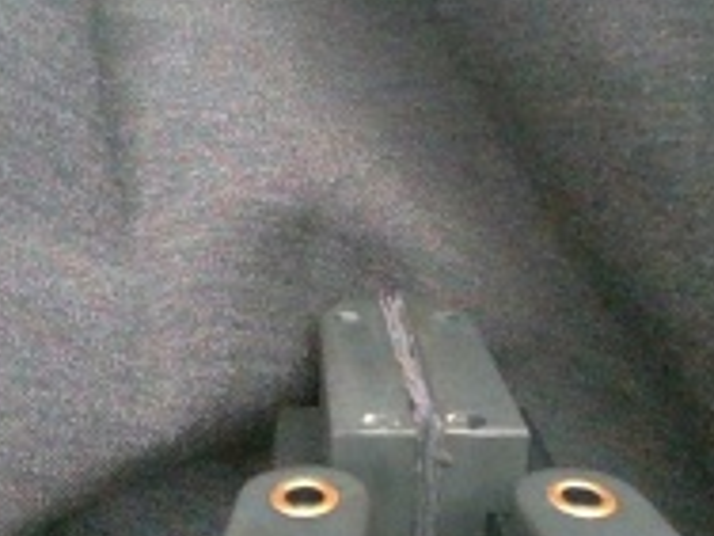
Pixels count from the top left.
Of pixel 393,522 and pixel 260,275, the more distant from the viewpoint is pixel 260,275.
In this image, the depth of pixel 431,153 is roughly 5.4 inches.
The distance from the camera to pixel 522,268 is 5.2 inches.
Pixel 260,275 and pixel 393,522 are 2.0 inches apart.
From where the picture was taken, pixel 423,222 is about 5.2 inches away.
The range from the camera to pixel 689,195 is 4.6 inches.
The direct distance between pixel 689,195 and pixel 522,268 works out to 1.1 inches.
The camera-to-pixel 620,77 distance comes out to 5.4 inches.
